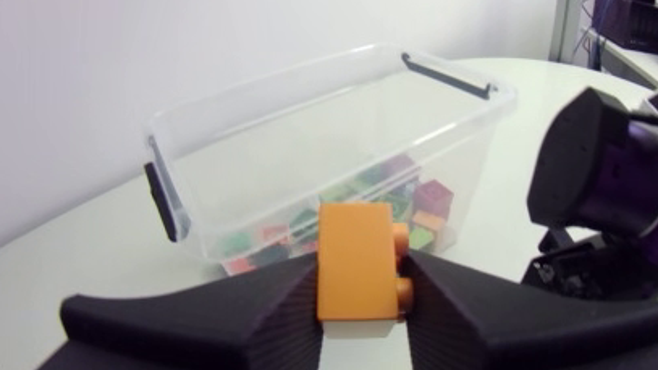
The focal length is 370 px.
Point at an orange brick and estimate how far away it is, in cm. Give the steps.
Position in the image: (359, 267)
Edges: (317, 262), (400, 262)
Span in pixels = 400 - 317 = 83 px
True span ≈ 2.1 cm
Distance from the camera = focal length · true span / span in pixels = 370 · 2.1 / 83 = 9.4 cm
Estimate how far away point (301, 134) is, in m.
0.381
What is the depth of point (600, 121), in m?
0.131
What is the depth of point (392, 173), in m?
0.221
